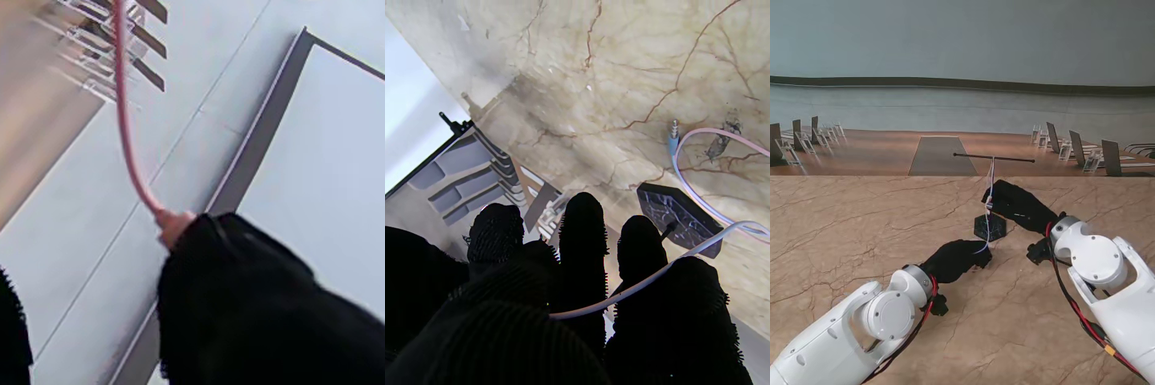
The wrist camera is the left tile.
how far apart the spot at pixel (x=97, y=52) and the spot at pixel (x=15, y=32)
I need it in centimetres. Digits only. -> 10.6
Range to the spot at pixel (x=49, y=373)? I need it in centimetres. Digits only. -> 51.8
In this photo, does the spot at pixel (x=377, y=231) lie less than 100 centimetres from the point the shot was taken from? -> yes
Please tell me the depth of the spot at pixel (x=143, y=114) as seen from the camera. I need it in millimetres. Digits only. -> 754
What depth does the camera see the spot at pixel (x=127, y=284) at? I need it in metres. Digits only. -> 0.608
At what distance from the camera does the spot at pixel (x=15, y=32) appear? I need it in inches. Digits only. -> 28.3
